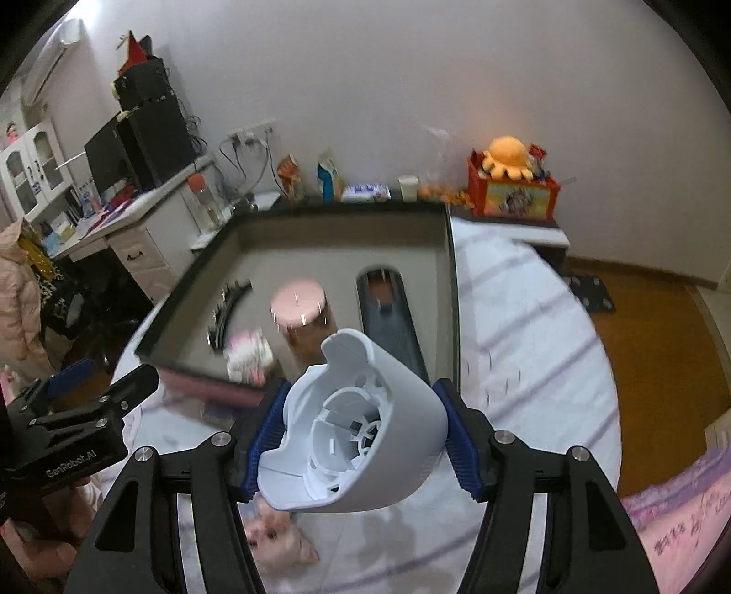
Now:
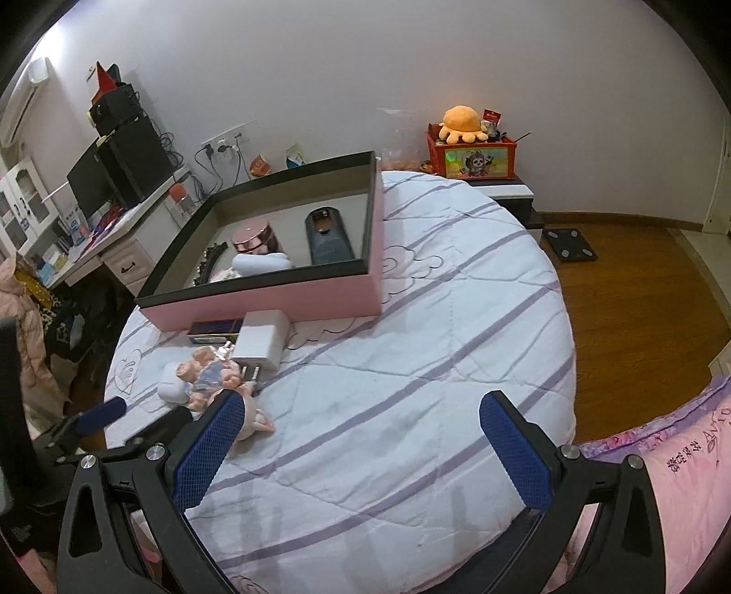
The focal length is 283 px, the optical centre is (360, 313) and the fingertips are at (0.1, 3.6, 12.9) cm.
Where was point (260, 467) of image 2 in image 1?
[301, 593]
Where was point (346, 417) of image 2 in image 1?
[397, 559]
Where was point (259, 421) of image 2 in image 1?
[304, 554]
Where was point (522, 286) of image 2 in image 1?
[594, 414]
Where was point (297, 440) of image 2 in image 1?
[342, 574]
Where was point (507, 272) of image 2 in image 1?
[582, 395]
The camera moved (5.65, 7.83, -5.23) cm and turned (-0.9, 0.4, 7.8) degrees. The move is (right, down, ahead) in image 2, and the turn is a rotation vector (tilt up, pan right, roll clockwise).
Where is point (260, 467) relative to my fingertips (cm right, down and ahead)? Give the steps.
In image 1: (301, 593)
Lens distortion: too large to triangulate
Estimated depth ~ 16.9 cm
Right of the camera ~ -7.0 cm
Down from the camera ~ 10.9 cm
From the fingertips = (right, down, depth) - fingertips = (-7.0, 10.9, 16.9) - (0.1, 3.6, 12.9) = (-7.1, 7.3, 4.0) cm
Between the fingers? no
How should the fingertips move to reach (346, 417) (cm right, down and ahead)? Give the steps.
In image 1: (397, 559)
Lens distortion: too large to triangulate
Estimated depth ~ 18.2 cm
Right of the camera ~ -1.0 cm
Down from the camera ~ 7.0 cm
From the fingertips = (right, down, depth) - fingertips = (-1.0, 7.0, 18.2) - (0.1, 3.6, 12.9) = (-1.1, 3.4, 5.3) cm
Between the fingers? no
